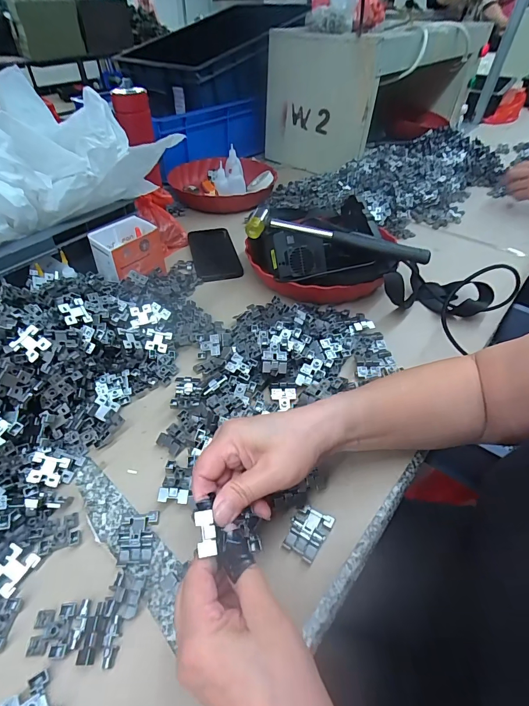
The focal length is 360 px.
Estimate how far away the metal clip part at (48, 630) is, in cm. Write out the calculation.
Edges: (65, 603), (52, 658)
Real span: about 4.3 cm
Span in the image = sqrt((65 - 52)^2 + (658 - 603)^2) = 57 px
Distance from the camera = focal length * real span / span in the image = 360 * 4.3 / 57 = 27.2 cm
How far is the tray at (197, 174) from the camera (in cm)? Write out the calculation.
Edges: (167, 179), (277, 179)
Real span: about 24.8 cm
Span in the image = 277 - 167 = 110 px
Distance from the camera = focal length * real span / span in the image = 360 * 24.8 / 110 = 81.2 cm
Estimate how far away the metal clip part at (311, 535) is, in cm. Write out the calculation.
Edges: (330, 515), (303, 560)
Real span: about 4.6 cm
Span in the image = sqrt((330 - 303)^2 + (560 - 515)^2) = 52 px
Distance from the camera = focal length * real span / span in the image = 360 * 4.6 / 52 = 31.8 cm
